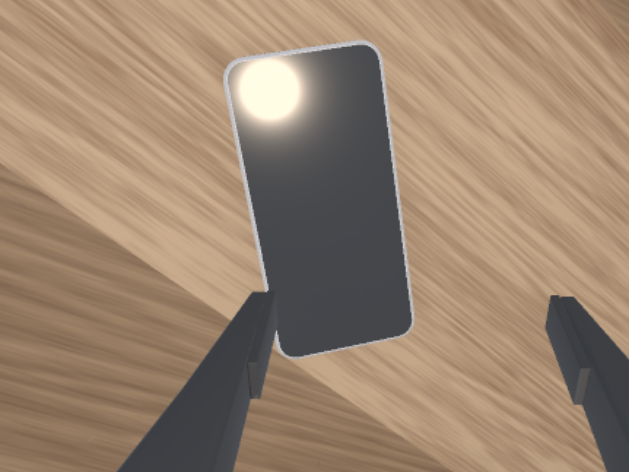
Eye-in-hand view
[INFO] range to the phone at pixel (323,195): 32.3 centimeters
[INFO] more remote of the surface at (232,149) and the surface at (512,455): the surface at (512,455)
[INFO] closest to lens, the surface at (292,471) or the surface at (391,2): the surface at (391,2)
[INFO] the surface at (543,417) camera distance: 38.4 centimeters
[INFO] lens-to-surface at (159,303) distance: 34.1 centimeters
